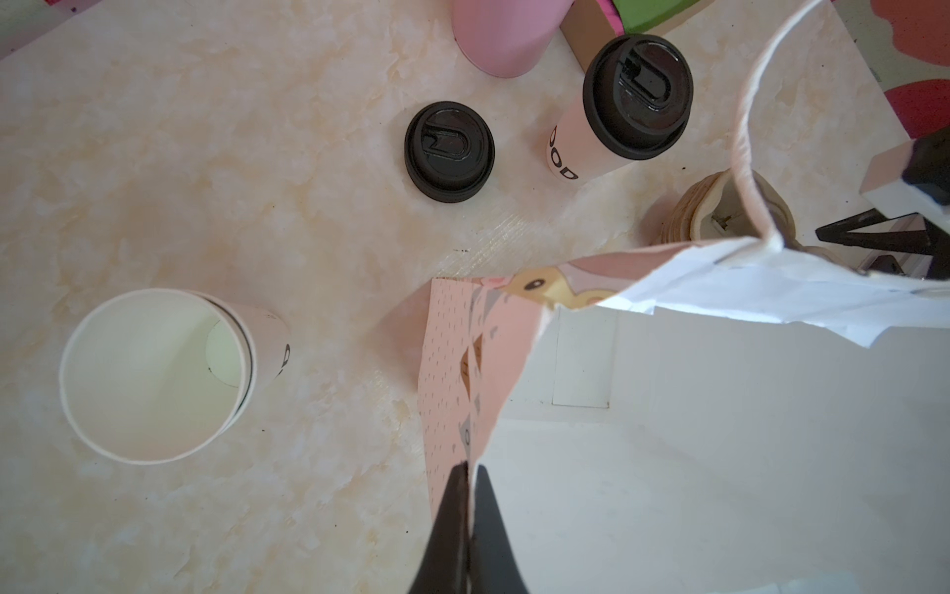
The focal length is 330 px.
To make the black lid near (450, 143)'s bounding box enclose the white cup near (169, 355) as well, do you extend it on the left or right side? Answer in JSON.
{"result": "left"}

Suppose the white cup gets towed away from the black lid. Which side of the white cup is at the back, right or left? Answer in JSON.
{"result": "right"}

